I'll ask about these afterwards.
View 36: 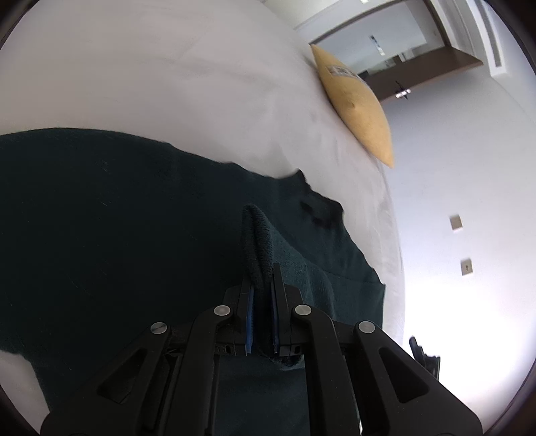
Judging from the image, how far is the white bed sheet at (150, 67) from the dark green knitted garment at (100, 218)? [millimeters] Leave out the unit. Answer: 172
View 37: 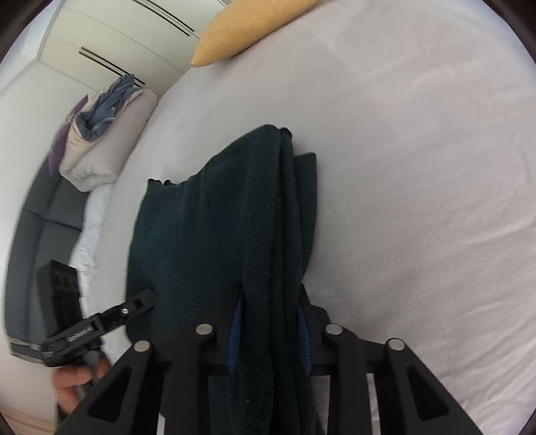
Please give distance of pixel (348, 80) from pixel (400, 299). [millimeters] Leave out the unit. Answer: 193
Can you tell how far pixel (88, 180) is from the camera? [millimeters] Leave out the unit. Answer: 987
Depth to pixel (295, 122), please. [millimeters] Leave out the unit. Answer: 184
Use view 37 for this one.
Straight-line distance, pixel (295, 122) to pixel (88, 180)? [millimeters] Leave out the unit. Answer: 1439
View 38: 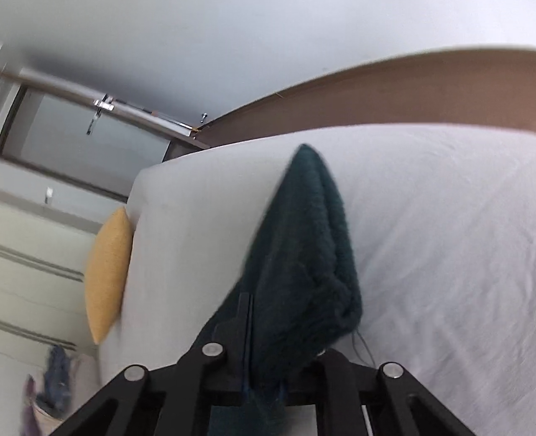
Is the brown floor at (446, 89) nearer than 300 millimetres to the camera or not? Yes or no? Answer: no
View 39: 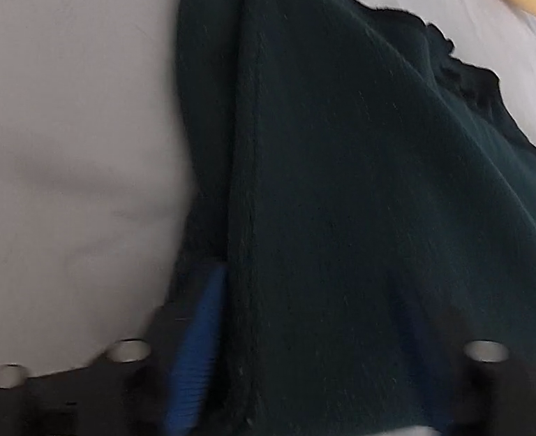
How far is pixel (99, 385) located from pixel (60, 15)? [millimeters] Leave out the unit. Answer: 152
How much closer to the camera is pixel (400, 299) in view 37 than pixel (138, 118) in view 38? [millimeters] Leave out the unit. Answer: 2013
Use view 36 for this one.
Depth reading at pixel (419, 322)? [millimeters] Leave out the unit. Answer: 1177
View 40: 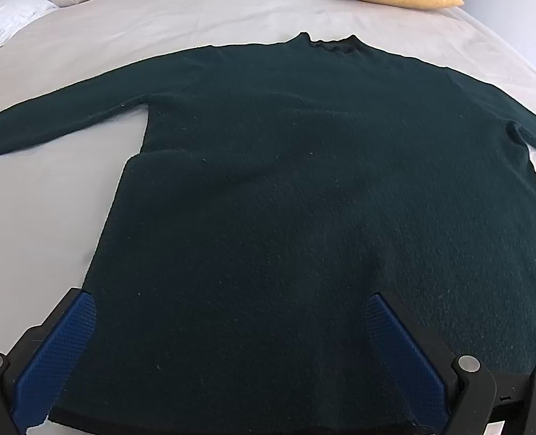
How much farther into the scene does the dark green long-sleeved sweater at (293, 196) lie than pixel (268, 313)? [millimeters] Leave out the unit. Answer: 62
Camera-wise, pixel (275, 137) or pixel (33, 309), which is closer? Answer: pixel (33, 309)
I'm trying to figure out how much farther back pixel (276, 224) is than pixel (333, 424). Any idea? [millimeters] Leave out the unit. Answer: 87
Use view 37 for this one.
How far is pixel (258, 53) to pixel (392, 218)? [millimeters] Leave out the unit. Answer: 423
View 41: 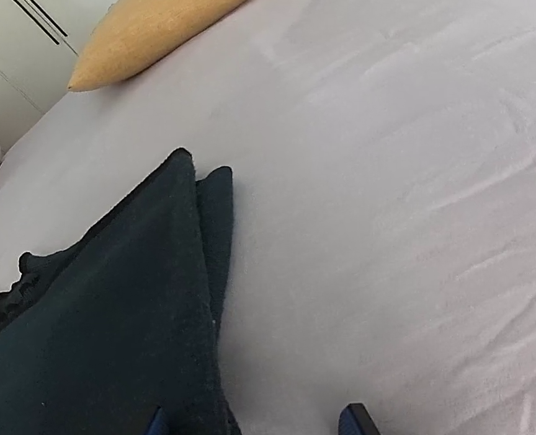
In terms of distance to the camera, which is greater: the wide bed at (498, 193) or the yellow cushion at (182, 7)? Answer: yellow cushion
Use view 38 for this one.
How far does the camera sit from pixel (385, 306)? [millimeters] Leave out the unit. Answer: 112
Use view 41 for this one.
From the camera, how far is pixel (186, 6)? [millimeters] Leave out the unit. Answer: 528
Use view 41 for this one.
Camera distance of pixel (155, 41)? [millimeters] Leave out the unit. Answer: 542
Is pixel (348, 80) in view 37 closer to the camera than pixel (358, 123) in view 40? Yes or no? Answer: yes
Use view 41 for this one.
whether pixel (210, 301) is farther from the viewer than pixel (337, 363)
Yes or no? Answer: yes
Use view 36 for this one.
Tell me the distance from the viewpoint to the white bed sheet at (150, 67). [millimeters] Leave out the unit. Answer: 156
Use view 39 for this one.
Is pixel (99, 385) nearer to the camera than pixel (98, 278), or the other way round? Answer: pixel (99, 385)
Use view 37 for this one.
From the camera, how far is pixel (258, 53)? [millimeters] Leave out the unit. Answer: 341
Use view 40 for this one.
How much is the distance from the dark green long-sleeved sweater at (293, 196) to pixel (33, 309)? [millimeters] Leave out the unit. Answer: 233
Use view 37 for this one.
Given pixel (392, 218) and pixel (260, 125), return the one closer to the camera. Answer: pixel (392, 218)
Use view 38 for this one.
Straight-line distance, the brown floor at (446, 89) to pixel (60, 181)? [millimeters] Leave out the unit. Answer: 3313
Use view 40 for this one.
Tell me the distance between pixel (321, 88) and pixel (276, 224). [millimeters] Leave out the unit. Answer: 233
